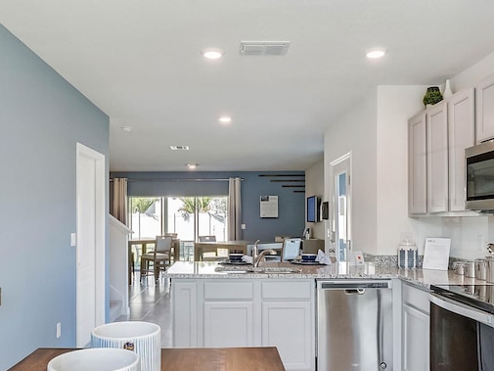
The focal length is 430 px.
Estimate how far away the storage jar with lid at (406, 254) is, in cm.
376.8
